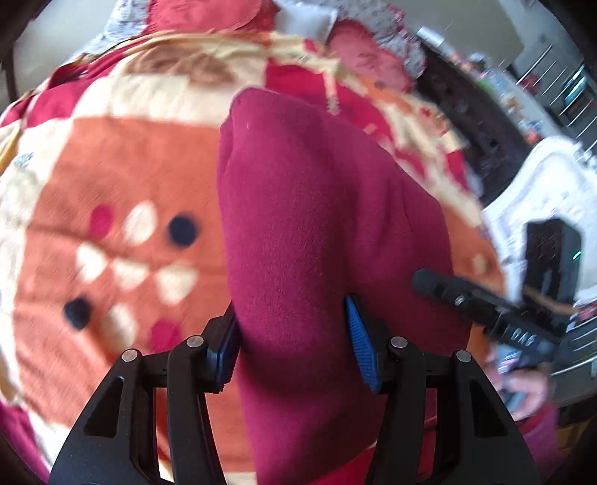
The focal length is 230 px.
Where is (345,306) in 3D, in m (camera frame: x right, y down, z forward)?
(0.025, 0.031, 0.111)

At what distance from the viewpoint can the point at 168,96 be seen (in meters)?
0.204

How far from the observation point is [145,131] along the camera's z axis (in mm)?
189

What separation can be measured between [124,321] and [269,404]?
12.9cm

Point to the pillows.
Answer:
(358, 56)

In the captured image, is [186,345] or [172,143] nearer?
[186,345]

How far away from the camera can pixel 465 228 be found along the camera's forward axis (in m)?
0.375

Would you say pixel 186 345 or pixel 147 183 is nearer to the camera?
pixel 186 345

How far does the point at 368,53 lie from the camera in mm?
608

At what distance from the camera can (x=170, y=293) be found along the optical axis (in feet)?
0.531

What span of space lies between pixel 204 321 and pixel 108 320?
0.083 metres

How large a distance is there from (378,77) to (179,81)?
28.60 inches

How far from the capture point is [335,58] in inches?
16.32

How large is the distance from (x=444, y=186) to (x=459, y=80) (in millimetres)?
885

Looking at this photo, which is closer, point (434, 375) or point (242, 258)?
point (434, 375)

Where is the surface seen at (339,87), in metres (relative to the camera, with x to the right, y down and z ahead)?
(0.091, -0.324, 0.388)

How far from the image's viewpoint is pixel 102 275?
0.143m

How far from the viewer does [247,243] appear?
0.110m

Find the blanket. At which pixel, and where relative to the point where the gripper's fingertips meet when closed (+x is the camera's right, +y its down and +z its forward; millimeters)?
(123, 179), offset (-171, -100, 46)
